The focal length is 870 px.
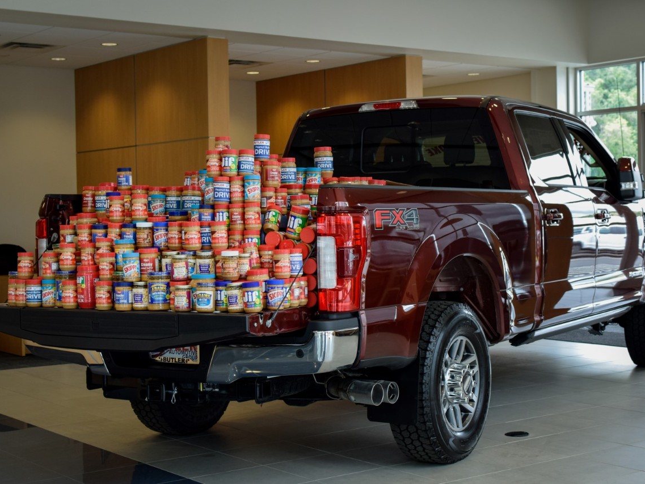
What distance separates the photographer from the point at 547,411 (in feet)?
17.1

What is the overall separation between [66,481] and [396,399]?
61.3 inches

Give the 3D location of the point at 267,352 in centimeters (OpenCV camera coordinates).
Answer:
(-21, 43, 336)

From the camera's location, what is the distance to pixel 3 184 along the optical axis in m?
11.9

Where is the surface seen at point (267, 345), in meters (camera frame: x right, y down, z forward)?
(-0.22, 0.40, 3.40)

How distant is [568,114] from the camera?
5.61 meters

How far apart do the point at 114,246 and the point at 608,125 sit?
9.69 metres

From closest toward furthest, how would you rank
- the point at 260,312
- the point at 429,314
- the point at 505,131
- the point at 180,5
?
the point at 260,312 → the point at 429,314 → the point at 505,131 → the point at 180,5

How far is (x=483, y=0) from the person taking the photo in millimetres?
10932

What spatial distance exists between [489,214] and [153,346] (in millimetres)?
1795

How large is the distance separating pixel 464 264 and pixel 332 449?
1.15 m

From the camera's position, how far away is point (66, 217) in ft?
14.3

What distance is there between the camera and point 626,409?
520 cm

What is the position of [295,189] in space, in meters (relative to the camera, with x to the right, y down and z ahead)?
(-0.12, -0.24, 3.88)

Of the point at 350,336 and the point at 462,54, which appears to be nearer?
the point at 350,336

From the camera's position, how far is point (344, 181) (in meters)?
4.07

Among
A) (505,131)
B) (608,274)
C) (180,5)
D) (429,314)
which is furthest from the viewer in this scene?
(180,5)

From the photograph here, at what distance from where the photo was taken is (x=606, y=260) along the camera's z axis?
553cm

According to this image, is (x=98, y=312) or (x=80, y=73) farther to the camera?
(x=80, y=73)

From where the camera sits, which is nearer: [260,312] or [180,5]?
[260,312]

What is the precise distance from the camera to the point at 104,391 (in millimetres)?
3972

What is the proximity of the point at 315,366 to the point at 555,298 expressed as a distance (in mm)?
2106

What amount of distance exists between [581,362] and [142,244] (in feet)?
14.6
